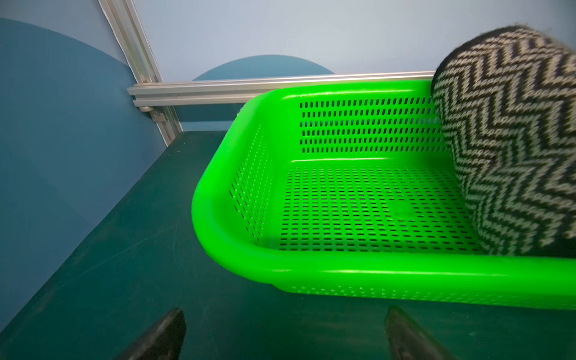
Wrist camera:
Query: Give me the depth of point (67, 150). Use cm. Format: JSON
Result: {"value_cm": 25.1}
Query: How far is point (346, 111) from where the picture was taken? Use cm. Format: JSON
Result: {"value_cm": 25.8}
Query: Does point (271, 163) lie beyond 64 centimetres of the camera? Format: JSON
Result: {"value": false}
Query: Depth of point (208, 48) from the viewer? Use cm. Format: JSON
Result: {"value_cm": 34.7}
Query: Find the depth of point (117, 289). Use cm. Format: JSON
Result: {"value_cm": 18.6}
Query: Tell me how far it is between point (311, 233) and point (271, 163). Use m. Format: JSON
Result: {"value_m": 0.099}
